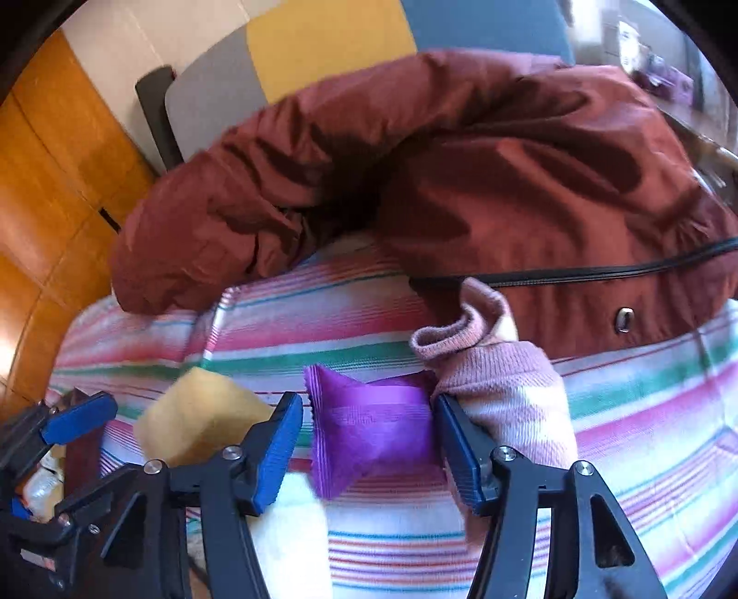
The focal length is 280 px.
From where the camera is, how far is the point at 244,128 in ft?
0.43

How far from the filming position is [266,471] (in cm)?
7.2

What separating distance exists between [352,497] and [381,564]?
0.127ft

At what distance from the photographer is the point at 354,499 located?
119 mm

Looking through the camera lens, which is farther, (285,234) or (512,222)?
(285,234)

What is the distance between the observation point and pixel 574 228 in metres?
0.10

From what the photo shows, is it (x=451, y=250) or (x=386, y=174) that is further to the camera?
(x=386, y=174)

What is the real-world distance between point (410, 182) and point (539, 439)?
0.442ft

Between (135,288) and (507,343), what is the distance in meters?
0.25

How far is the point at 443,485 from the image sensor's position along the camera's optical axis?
0.11 m

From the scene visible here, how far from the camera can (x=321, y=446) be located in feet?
0.36

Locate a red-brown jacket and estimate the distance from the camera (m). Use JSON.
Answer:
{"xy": [461, 161], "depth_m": 0.117}

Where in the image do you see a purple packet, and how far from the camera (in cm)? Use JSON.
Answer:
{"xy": [369, 429], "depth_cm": 10.5}

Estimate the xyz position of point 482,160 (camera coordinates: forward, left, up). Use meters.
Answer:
(0.111, -0.055, 0.078)

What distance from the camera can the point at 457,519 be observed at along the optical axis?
0.330 ft

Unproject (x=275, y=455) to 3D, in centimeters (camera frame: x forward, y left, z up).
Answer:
(8.1, 3.0, -4.2)

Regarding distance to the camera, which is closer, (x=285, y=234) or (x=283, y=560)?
(x=283, y=560)

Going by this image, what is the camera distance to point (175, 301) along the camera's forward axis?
0.19 meters

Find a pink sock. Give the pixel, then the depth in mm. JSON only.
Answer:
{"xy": [508, 383], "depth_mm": 86}

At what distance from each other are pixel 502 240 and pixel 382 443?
0.10m

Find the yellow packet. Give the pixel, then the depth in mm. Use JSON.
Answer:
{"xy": [199, 415], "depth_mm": 104}
